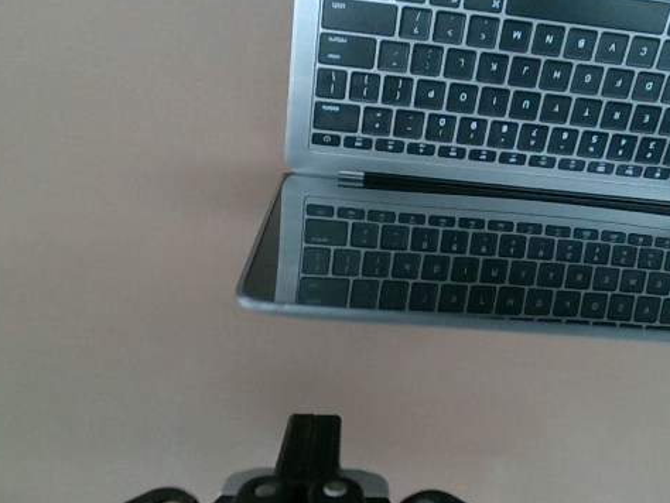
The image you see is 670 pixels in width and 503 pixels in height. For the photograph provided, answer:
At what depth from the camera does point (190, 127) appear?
0.320 meters

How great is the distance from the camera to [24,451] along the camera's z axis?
41.3cm

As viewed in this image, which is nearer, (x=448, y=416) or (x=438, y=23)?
(x=438, y=23)

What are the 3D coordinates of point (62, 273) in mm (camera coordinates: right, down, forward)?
(-175, 14, 355)

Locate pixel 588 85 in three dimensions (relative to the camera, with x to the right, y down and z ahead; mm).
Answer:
(147, -96, 310)

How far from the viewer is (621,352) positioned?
0.391 metres

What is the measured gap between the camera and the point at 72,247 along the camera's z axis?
0.349m

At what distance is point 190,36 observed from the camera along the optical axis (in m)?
0.300

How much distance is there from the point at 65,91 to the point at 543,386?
1.222 ft

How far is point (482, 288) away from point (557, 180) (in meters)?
0.145

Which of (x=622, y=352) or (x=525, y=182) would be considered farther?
(x=622, y=352)

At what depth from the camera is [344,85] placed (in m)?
0.308

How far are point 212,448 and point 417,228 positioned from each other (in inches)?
10.02

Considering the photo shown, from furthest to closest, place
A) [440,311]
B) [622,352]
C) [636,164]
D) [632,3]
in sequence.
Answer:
[622,352], [636,164], [632,3], [440,311]

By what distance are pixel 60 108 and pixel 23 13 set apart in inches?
2.02

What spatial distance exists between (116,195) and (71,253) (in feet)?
0.168

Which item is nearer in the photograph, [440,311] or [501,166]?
[440,311]

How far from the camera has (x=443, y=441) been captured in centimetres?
42.0

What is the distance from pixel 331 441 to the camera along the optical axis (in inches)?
5.72

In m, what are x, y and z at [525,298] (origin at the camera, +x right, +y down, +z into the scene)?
(0.078, 0.019, 0.223)

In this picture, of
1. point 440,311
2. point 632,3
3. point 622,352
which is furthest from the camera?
point 622,352

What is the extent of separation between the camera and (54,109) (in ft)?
1.032

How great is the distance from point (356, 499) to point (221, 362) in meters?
0.284
